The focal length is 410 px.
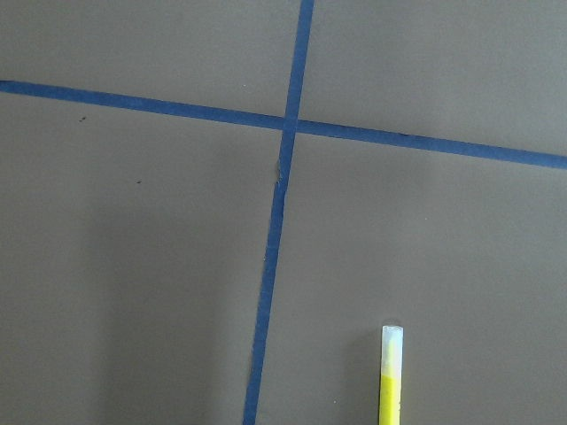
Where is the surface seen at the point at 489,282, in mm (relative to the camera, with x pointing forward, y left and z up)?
(322, -161, -57)

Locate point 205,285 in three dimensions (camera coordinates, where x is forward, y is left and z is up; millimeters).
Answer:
(319, 62, -58)

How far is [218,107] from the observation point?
31.8 cm

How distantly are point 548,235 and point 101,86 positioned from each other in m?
0.37

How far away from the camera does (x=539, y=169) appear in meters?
0.32

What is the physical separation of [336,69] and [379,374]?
24.1 centimetres

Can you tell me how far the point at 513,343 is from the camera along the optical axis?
1.059ft

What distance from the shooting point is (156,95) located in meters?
0.32

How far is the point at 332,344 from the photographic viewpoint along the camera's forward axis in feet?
1.05

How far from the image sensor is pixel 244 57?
318 millimetres

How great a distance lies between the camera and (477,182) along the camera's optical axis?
12.66 inches

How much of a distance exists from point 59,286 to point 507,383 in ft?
1.18

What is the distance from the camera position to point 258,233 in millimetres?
320

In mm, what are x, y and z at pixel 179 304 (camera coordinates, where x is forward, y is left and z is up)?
(319, 82, -72)

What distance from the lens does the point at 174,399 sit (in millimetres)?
319

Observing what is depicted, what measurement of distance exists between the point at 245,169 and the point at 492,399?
266 mm

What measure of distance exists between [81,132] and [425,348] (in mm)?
316

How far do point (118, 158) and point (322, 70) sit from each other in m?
0.17
